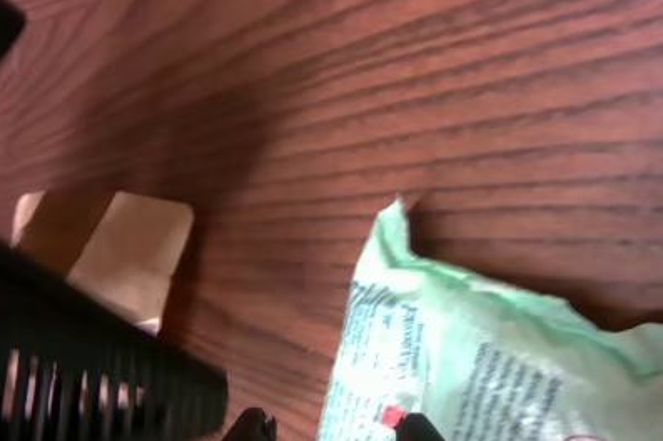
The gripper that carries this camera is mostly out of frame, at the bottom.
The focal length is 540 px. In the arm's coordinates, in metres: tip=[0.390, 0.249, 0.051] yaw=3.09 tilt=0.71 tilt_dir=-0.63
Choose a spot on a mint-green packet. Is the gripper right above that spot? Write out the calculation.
Mint-green packet: at (553, 398)
Spot straight below the gripper: (439, 387)
Gap right in the picture ≈ 0.025 m
Gap up in the picture ≈ 0.002 m
Picture right, in the arm's axes = (cos(yaw), sin(yaw)) = (cos(3.09), sin(3.09)) = (-0.999, 0.052)
Picture up, in the arm's axes = (-sin(yaw), cos(yaw)) = (-0.052, -0.999)
Move = gap right · picture right + gap up · picture up = 0.025 · (-0.999, 0.052) + 0.002 · (-0.052, -0.999) = (-0.025, -0.001) m
New position = tip + move = (0.390, 0.249) + (-0.025, -0.001) = (0.365, 0.248) m
Length of the move = √((-0.025)² + (-0.001)²) = 0.025 m
Lined up (within 0.02 m)? 0.025 ≥ 0.02, so no
